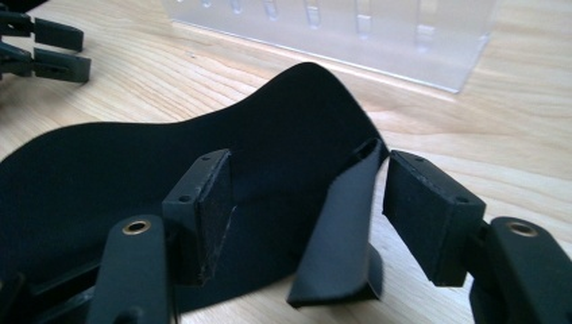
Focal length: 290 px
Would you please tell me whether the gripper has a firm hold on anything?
It doesn't appear to, as its jaws are open on either side of the folded end of the fabric.
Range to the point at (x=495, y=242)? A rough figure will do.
Approx. 6 cm
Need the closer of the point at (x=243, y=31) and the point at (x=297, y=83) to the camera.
The point at (x=297, y=83)
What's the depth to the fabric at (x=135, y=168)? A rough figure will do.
Approx. 20 cm
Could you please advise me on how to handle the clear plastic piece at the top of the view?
Please hold it gently by its edges to avoid scratching or smudging its surface.
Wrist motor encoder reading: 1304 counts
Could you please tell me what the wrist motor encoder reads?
It reads 1304 counts.
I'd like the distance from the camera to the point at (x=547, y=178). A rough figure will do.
Approx. 15 cm
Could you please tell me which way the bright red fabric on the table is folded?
The fabric on the table is actually black, not bright red, and its right end is folded over.
